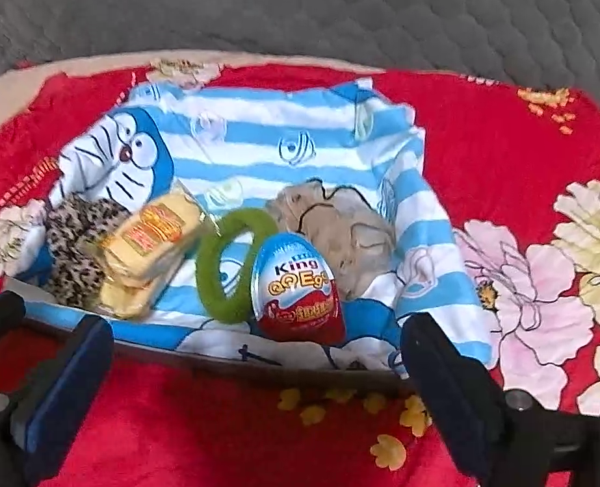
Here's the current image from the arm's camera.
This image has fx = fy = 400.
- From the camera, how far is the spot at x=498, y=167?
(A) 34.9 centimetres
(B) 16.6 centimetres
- A
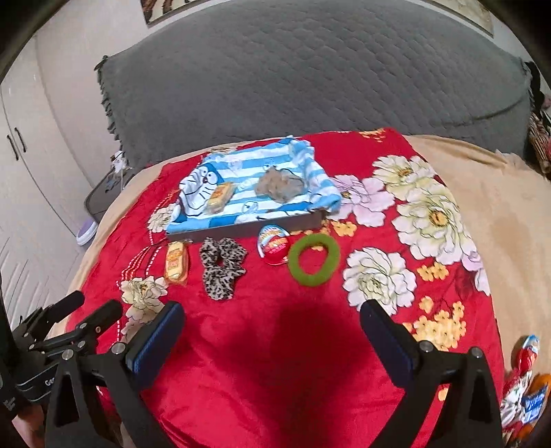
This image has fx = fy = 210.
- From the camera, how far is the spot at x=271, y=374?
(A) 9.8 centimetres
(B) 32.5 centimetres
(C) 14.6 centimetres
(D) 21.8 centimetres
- D
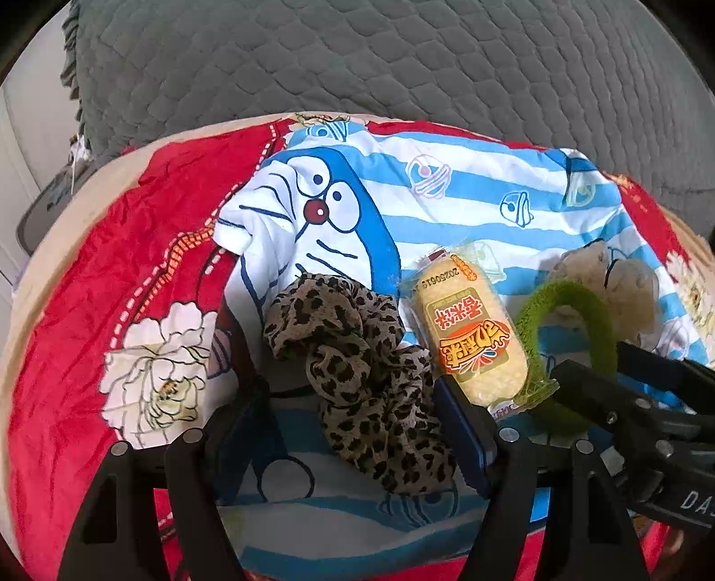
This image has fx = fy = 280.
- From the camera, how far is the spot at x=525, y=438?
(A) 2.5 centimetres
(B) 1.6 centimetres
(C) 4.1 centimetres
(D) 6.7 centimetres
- D
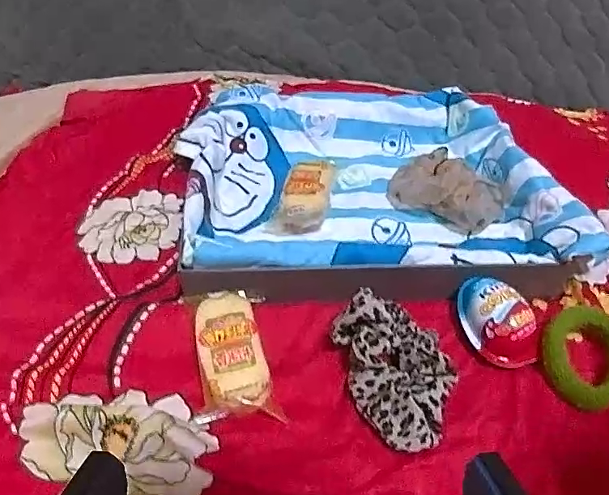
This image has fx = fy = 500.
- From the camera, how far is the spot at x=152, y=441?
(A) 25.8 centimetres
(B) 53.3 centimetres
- A
